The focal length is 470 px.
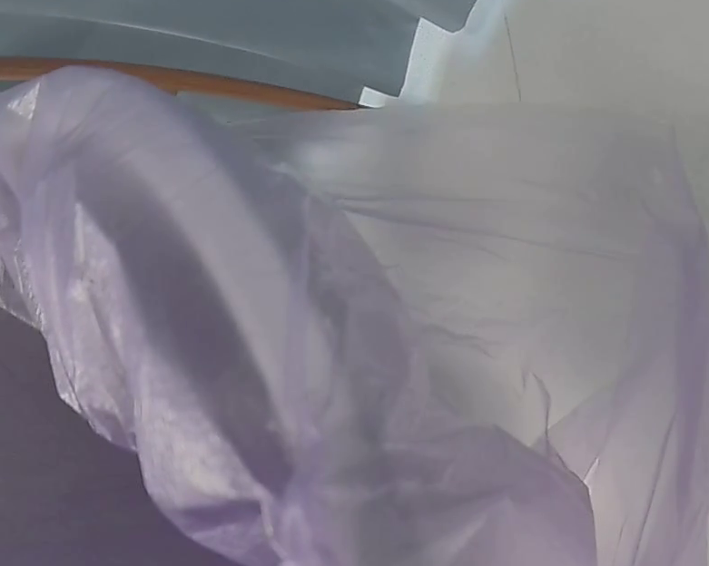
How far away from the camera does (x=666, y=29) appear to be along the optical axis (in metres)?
0.394

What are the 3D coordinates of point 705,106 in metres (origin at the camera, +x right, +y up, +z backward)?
(0.314, 0.183, -0.356)

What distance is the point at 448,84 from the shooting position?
711mm

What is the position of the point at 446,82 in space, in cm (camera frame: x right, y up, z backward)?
(13.2, 31.6, -71.5)

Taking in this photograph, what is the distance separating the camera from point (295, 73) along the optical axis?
2.301 feet

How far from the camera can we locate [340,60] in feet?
2.339

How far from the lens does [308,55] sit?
0.692m

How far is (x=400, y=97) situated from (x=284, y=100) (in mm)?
219

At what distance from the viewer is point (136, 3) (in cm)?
57.6

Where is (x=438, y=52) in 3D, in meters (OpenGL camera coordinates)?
(0.120, 0.376, -0.730)

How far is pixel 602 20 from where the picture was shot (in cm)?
46.8

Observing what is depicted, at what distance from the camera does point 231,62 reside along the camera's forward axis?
666 millimetres

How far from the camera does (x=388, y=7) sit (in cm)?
70.1
